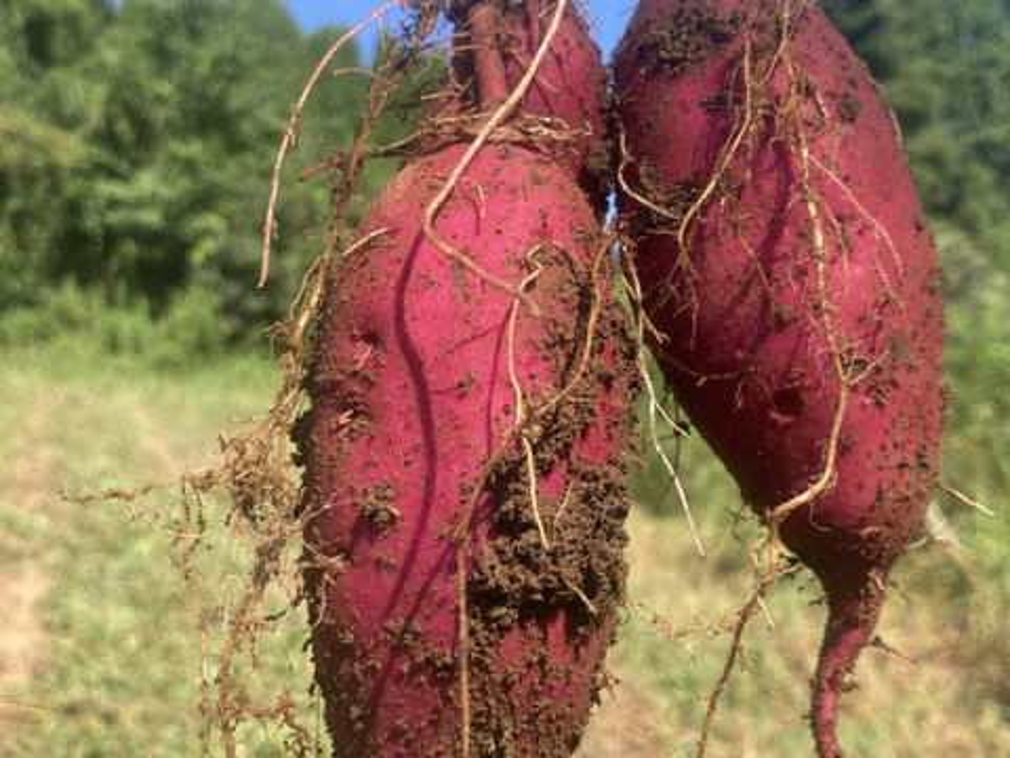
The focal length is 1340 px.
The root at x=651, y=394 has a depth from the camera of 28.0 centimetres.
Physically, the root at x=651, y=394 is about 7.0 centimetres in length.
